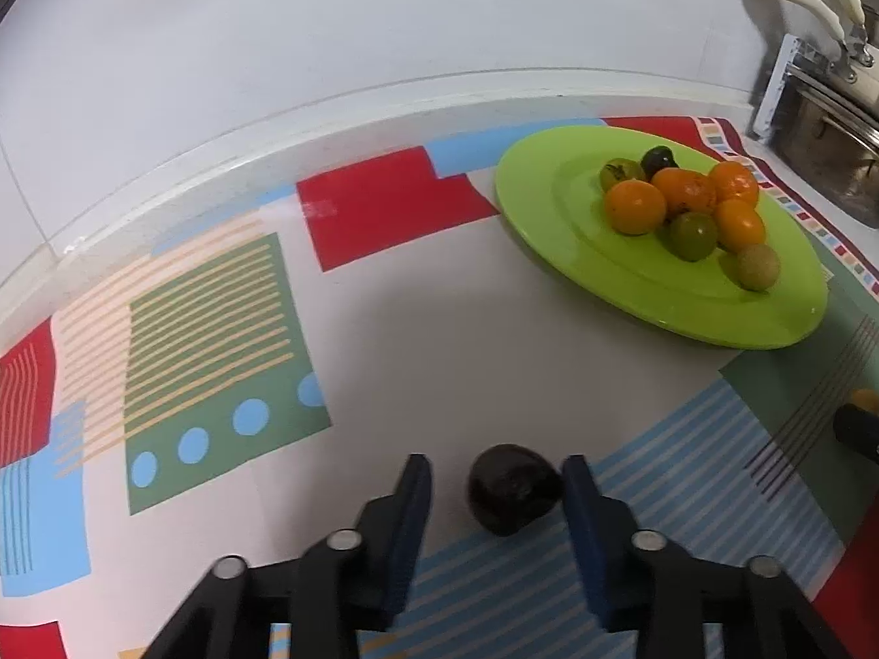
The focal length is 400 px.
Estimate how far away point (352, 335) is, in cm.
16.5
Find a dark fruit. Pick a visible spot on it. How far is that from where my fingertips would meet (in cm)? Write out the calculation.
Where the fingertips would meet: pixel (494, 468), depth ~ 13.1 cm
Dark fruit: pixel (514, 497), depth ~ 10.9 cm
Forward = object depth - fingertip depth = 10.9 - 13.1 = -2.2 cm
Right of the fingertips ~ 0.6 cm
Down from the fingertips ~ 0.3 cm
Total distance = sqrt(forward**2 + right**2 + down**2) = sqrt((-2.2)**2 + 0.6**2 + 0.3**2) = 2.3 cm
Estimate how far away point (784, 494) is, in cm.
13.1
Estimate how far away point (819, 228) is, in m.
0.269
